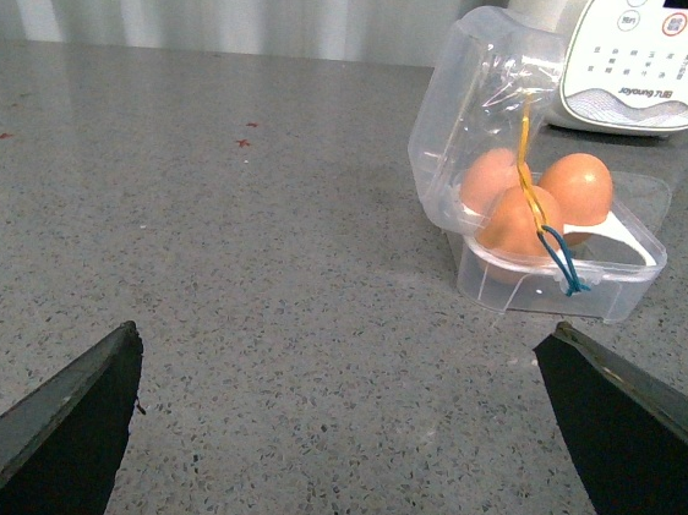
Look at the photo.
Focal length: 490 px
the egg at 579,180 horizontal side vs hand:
right
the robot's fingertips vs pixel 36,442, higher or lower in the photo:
higher
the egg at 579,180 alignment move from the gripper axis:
right by 0.15 metres, down by 0.04 metres
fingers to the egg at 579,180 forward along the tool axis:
0.18 metres
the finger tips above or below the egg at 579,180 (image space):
below
